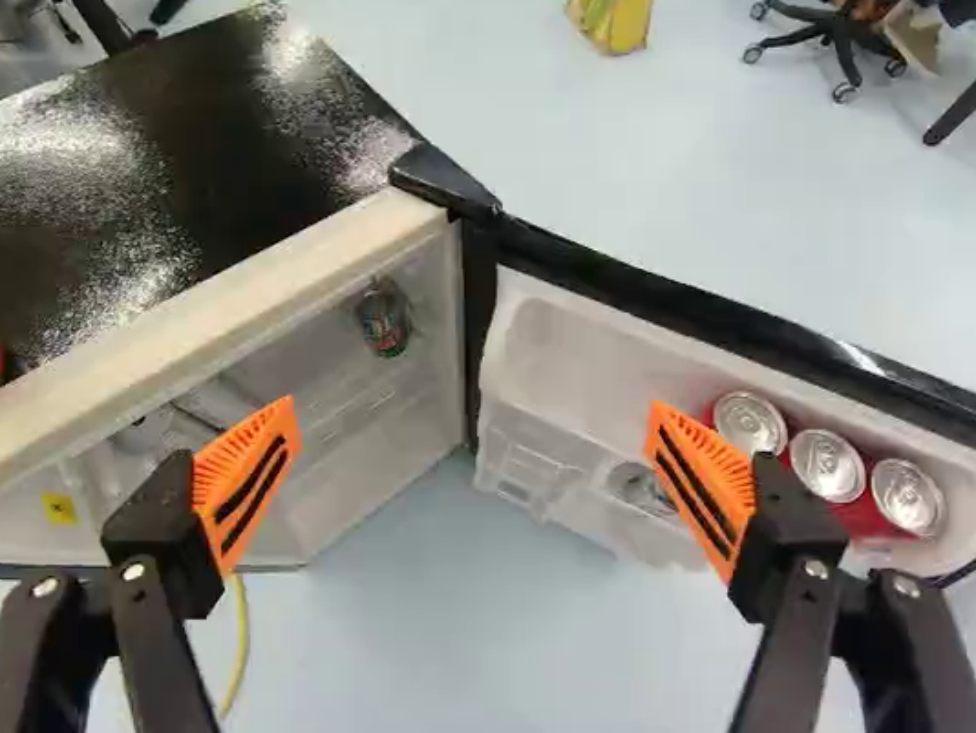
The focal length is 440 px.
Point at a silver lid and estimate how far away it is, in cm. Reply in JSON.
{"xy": [830, 467], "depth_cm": 31.7}
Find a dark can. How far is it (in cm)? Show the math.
Location: (384, 315)
Edge pixels: (360, 327), (409, 310)
Apparent span = sqrt((409 - 360)**2 + (327 - 310)**2) = 52 px
Actual span ~ 7.4 cm
Depth = focal length * actual span / apparent span = 440 * 7.4 / 52 = 62.6 cm
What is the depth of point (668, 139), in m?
1.598
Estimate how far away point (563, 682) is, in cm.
82.7
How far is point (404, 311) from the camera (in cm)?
64.9
